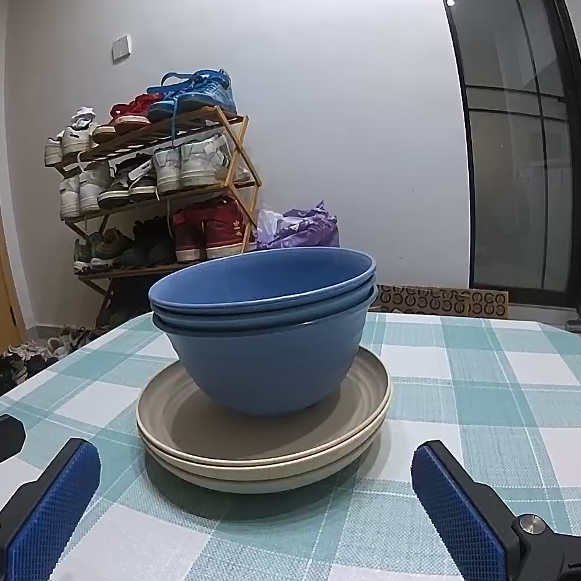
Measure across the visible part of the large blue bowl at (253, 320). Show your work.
Actual size ≈ 13.2 cm
Edge pixels: (168, 324), (377, 295)
Apparent size = √((377 - 168)² + (324 - 295)²) = 211 px
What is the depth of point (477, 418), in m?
0.276
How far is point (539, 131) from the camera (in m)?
1.183
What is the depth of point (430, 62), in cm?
80.8
